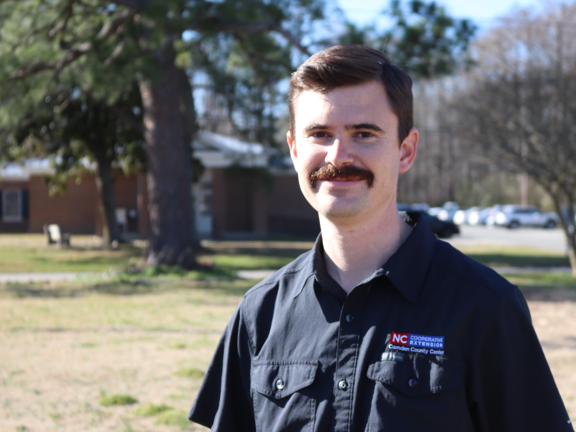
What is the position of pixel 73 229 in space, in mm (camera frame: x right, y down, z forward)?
(-10568, 684, 30978)

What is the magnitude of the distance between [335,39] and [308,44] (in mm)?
673

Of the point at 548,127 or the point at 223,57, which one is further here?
the point at 223,57

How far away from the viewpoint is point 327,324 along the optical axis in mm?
1979

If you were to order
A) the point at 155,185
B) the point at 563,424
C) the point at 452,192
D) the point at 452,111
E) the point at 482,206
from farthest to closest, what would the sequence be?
the point at 452,192 > the point at 482,206 > the point at 452,111 > the point at 155,185 > the point at 563,424

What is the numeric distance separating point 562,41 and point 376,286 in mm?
16337

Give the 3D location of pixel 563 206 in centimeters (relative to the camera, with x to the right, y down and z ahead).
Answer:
(839, -27, 1907)

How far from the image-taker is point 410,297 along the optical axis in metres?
1.84

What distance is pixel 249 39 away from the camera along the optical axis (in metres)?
13.7

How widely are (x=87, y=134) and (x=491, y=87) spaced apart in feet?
44.7

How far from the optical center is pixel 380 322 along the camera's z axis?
187 cm

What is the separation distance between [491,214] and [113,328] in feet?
145

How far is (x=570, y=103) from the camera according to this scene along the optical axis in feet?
49.8

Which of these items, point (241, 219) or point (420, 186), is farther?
point (420, 186)

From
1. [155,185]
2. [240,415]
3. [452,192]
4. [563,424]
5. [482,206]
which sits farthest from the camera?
[452,192]

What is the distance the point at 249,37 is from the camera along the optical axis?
13489mm

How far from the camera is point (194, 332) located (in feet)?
25.3

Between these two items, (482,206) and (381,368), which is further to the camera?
(482,206)

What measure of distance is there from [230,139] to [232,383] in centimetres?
3095

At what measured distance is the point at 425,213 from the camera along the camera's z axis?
36.1 metres

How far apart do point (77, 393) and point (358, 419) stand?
403cm

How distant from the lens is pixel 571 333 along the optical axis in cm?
777

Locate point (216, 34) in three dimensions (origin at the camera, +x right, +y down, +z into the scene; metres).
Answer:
(-1.55, -3.94, 13.63)
